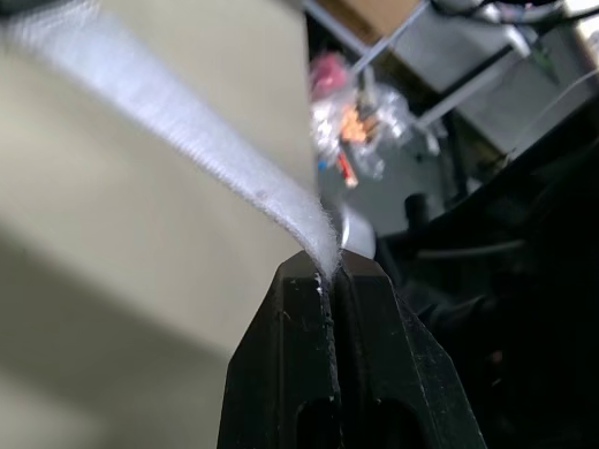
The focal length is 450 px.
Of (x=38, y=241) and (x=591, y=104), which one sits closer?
(x=38, y=241)

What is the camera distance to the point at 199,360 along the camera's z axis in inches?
4.35

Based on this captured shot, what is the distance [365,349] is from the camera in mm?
64

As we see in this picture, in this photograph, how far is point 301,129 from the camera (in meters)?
0.193

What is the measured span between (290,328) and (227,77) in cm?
13.2

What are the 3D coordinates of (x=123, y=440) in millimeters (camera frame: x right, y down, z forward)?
(-36, 44, 90)

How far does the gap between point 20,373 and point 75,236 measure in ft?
0.107

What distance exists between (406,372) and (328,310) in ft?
0.050

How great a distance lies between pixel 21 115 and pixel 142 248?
1.69 inches

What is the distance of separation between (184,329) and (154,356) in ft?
0.035

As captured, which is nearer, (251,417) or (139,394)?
(251,417)

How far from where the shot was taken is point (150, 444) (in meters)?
0.093

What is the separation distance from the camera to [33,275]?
0.093 metres

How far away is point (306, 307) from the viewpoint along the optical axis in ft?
0.231

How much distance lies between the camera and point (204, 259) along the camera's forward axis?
0.125 meters

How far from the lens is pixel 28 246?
0.095 meters

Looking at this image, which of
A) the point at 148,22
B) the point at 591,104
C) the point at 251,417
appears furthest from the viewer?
the point at 591,104

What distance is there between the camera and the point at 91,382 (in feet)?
0.299

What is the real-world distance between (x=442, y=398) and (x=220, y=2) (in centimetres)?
18.7

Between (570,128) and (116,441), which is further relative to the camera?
(570,128)

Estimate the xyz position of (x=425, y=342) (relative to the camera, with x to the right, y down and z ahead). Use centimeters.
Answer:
(1.9, 1.8, 6.9)

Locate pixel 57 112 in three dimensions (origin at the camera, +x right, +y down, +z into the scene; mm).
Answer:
(-62, -29, 113)

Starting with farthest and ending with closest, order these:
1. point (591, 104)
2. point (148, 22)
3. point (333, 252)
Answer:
1. point (591, 104)
2. point (148, 22)
3. point (333, 252)
